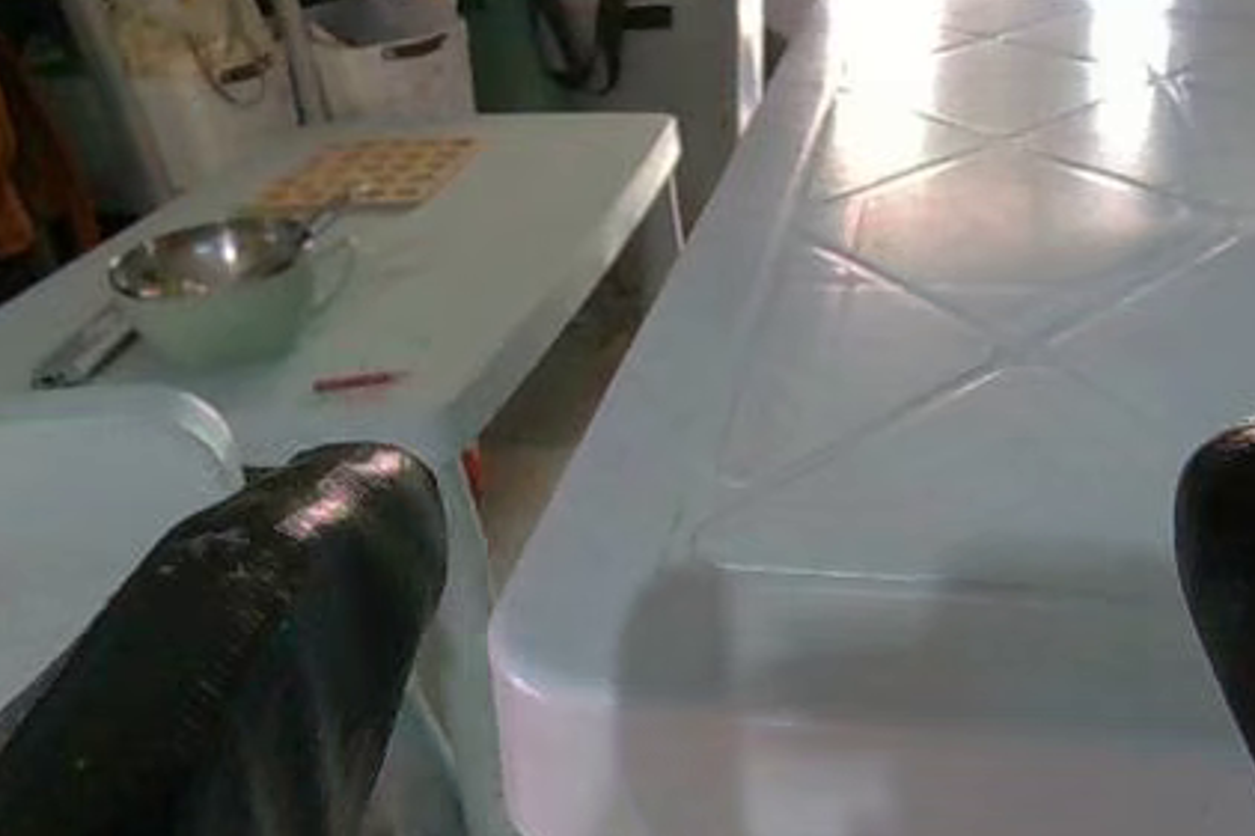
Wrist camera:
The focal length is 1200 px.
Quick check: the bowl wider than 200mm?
No.
